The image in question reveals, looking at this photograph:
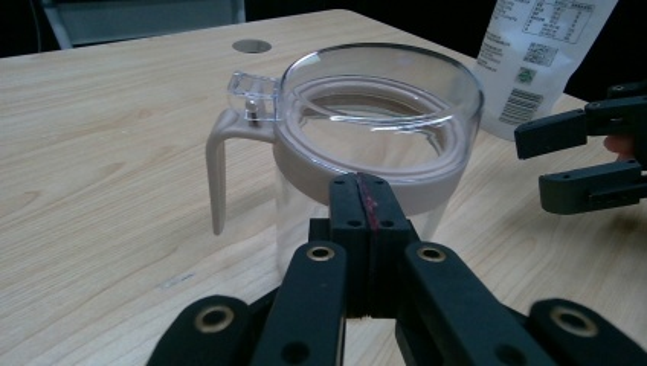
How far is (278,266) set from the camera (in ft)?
0.605

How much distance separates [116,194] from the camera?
215 millimetres

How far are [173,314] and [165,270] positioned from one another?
0.027 meters

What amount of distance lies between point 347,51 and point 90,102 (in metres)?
0.262

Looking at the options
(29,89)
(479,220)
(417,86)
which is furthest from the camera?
(29,89)

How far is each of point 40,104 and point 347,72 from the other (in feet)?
0.947

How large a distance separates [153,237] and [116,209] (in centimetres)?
3.6

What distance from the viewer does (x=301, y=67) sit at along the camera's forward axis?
0.130 m

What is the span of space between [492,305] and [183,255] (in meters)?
0.169

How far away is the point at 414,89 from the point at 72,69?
14.13 inches

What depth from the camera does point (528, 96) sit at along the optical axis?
0.928 ft

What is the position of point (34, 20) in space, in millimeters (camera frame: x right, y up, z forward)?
(-1138, 641, 1296)

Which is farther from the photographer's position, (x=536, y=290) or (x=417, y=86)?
(x=536, y=290)

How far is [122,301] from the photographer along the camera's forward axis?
0.163m

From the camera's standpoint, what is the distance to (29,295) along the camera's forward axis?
161mm

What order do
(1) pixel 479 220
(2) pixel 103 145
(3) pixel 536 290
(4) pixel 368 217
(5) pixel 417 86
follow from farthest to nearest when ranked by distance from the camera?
(2) pixel 103 145 > (1) pixel 479 220 > (3) pixel 536 290 > (5) pixel 417 86 > (4) pixel 368 217

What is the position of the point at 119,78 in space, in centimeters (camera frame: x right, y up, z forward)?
(-20.5, 10.5, 33.0)

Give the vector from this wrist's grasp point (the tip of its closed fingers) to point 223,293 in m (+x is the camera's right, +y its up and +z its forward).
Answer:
(-0.061, -0.050, 0.057)

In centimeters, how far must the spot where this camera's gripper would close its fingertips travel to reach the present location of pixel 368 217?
3.4

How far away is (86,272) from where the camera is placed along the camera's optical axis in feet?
0.565

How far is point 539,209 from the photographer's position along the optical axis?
0.794 ft

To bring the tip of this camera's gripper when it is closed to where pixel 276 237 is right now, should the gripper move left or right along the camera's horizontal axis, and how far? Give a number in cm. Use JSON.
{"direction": "left", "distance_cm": 3.6}

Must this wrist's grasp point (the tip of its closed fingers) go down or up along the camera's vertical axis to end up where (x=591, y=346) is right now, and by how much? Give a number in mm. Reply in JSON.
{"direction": "down", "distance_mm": 17}

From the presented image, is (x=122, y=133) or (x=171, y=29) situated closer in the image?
(x=122, y=133)

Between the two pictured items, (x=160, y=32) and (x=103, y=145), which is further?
(x=160, y=32)

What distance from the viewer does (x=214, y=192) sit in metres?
0.152

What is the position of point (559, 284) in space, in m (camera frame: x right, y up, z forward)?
(0.139, -0.060, 0.194)
